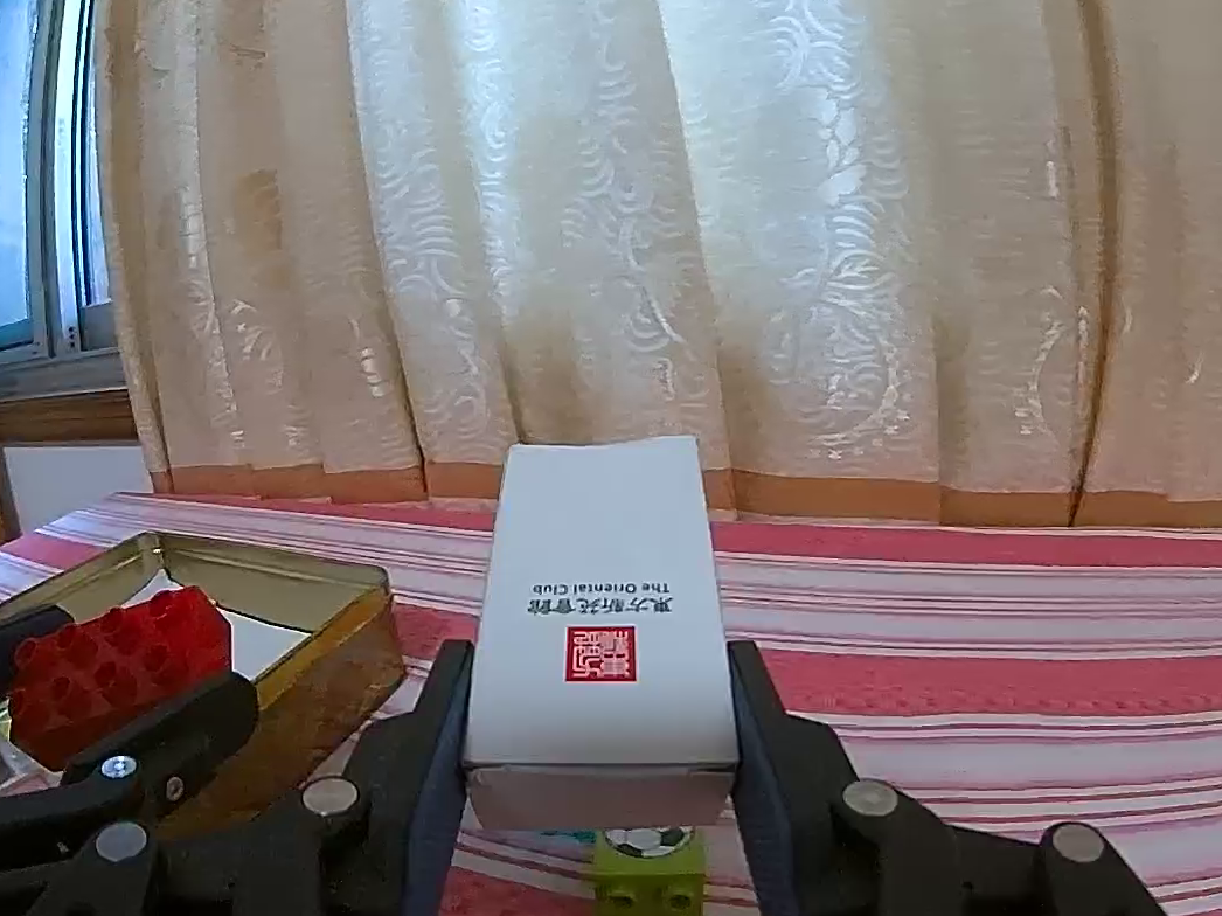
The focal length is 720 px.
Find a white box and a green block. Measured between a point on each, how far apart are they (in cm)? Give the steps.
White box: pixel (601, 705), depth ≈ 10.3 cm
Green block: pixel (646, 874), depth ≈ 17.3 cm
Offset in the image plane ≈ 7.5 cm
Depth offset = 17.3 - 10.3 = 7.0 cm
Distance = √(offset in the image plane² + depth offset²) = √(7.5² + 7.0²) = 10.3 cm
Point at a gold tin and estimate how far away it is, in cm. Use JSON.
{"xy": [328, 684], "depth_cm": 26.9}
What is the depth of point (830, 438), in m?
0.486
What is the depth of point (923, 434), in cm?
46.3
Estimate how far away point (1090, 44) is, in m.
0.337
